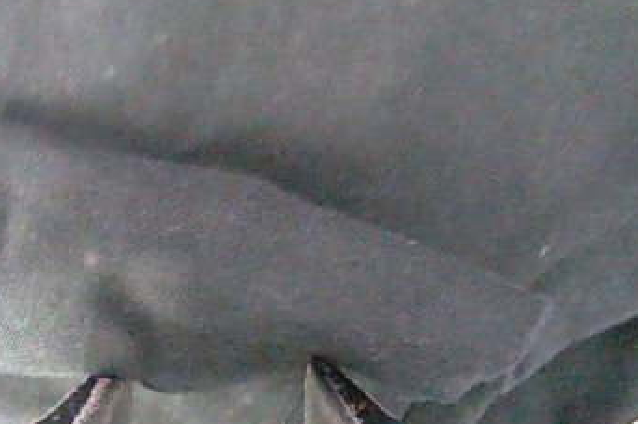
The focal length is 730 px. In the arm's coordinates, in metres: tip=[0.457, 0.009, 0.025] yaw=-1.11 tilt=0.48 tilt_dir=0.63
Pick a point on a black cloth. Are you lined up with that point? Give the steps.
Black cloth: pixel (0, 114)
Spot straight below the gripper: (216, 373)
Error right in the picture ≈ -0.043 m
Error up in the picture ≈ 0.050 m
Picture right, in the arm's axes = (cos(yaw), sin(yaw)) = (cos(-1.11), sin(-1.11)) = (0.445, -0.896)
Picture up, in the arm's axes = (-sin(yaw), cos(yaw)) = (0.896, 0.445)
Move = error right × picture right + error up × picture up = -0.043 × (0.445, -0.896) + 0.050 × (0.896, 0.445) = (0.026, 0.061) m
Goal = tip + move = (0.457, 0.009) + (0.026, 0.061) = (0.483, 0.070) m
Distance to move = √(0.026² + 0.061²) = 0.066 m
Lined up (within 0.02 m)? 0.066 ≥ 0.02, so no
